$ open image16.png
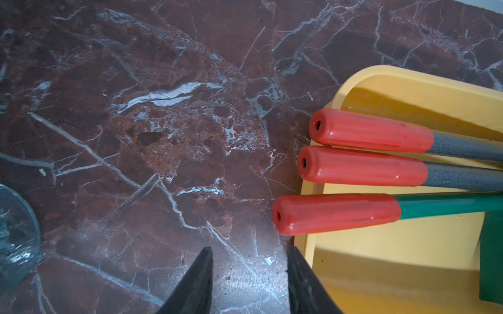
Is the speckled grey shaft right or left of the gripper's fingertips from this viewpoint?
right
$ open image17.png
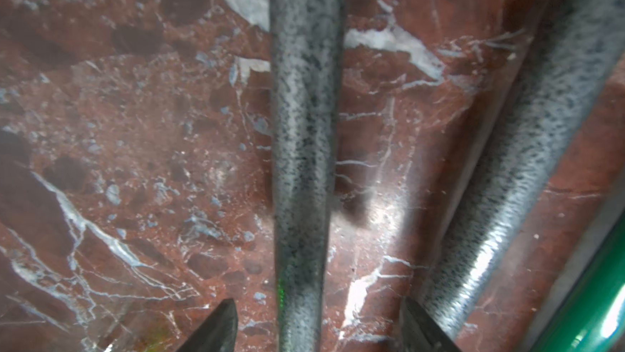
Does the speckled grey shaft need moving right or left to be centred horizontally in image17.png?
left
